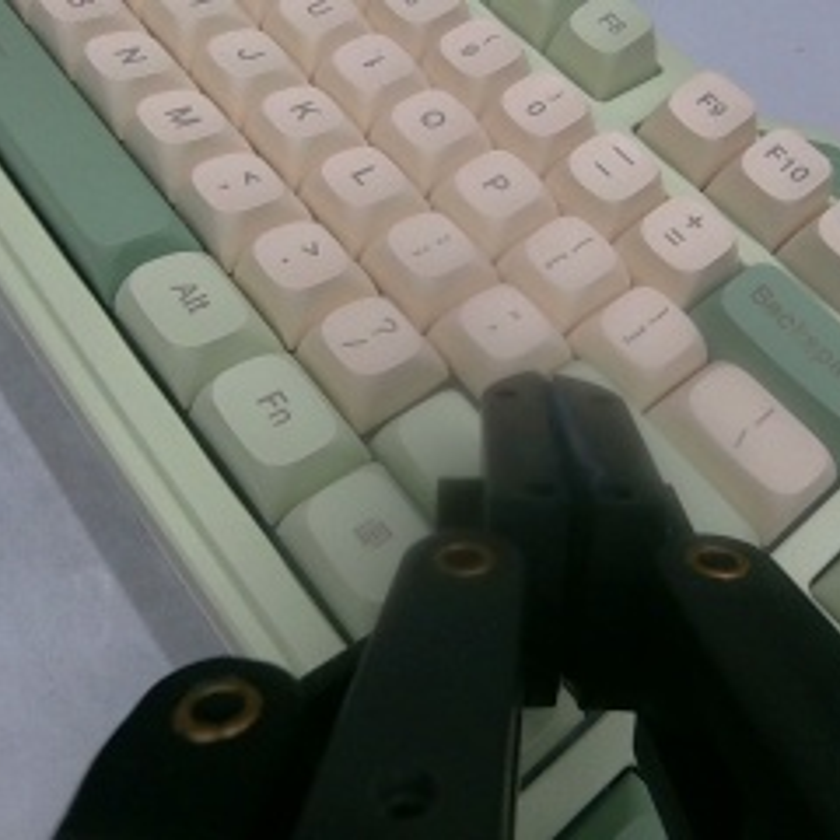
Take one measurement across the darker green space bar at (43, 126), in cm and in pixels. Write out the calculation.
True span ≈ 1.7 cm
Endpoints: (0, 159), (81, 98)
Span in pixels = sqrt((81 - 0)^2 + (159 - 98)^2) = 101 px
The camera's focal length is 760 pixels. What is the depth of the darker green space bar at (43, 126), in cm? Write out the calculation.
Depth = focal length * true span / span in pixels = 760 * 1.7 / 101 = 12.8 cm
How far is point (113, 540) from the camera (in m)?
0.123
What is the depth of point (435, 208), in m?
0.138
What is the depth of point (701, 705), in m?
0.063
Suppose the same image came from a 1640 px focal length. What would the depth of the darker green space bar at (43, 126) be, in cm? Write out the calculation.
Depth = focal length * true span / span in pixels = 1640 * 1.7 / 101 = 27.6 cm
